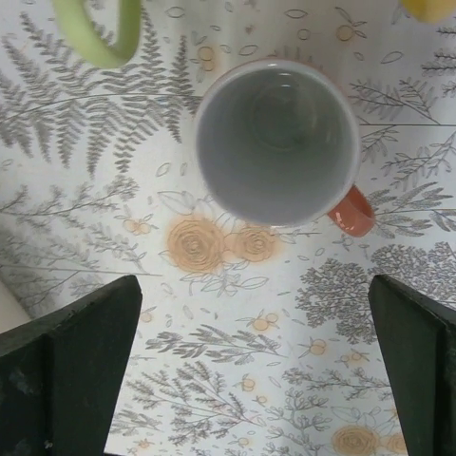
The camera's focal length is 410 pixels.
Query: Suppose the green mug at pixel x=105, y=56 is rotated so it points at the orange mug at pixel x=265, y=170. Does it then point left or right in the camera's view?
Result: right
Query: If the gripper were lined up over the orange mug at pixel x=265, y=170 but meant to reach the green mug at pixel x=105, y=56, which way should it shift in the image, right or left?
Result: left
